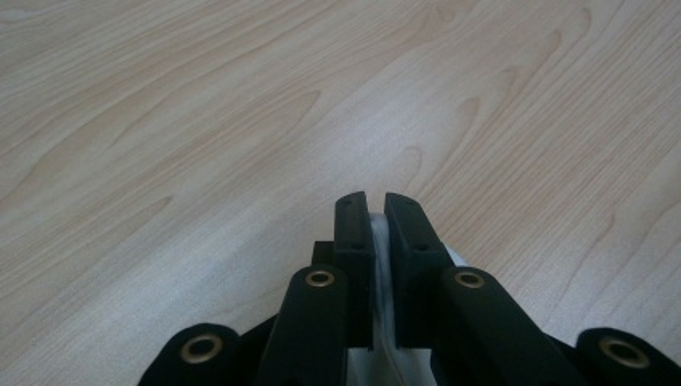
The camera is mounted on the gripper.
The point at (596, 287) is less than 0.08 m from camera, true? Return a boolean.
false

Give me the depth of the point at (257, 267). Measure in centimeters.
Somewhere near 16.2 cm.

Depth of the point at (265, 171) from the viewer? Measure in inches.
Estimated at 7.1 in.

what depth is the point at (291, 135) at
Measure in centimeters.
Depth: 19.0 cm.

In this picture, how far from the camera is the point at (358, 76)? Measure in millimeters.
Somewhere near 207 mm.

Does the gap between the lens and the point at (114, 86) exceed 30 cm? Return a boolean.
false

